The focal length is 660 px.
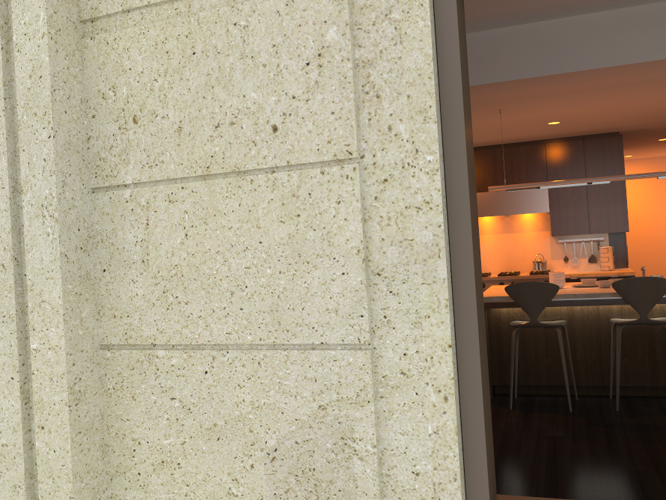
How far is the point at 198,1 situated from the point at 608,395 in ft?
16.5

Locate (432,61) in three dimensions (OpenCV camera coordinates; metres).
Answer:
(0.28, -0.53, 1.84)

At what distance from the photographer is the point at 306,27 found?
1.95 m

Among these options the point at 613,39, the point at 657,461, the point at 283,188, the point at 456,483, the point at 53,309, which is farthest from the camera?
the point at 613,39

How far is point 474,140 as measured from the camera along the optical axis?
800 centimetres

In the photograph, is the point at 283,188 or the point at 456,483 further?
the point at 283,188

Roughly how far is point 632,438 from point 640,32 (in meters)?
2.83

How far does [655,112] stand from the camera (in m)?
6.86

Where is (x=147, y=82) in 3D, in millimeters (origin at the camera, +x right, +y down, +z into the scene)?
(-607, -548, 2157)

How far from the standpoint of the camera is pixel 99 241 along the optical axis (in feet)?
7.37

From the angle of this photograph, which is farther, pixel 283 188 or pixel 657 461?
pixel 657 461

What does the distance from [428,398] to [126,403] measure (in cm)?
103

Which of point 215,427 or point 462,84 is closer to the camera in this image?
point 462,84

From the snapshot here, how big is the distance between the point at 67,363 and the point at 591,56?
4.23 m

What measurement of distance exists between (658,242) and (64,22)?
443 inches

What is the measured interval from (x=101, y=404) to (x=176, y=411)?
300 mm

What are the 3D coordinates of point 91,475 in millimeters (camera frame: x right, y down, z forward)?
(-796, 744, 2196)

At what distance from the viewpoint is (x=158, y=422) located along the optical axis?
218cm

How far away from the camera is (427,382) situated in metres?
1.87

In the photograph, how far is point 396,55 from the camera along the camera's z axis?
1.88 m

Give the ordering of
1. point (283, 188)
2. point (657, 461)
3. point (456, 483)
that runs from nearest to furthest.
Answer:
point (456, 483) < point (283, 188) < point (657, 461)

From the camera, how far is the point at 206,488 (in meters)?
2.12

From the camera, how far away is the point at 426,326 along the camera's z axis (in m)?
1.87
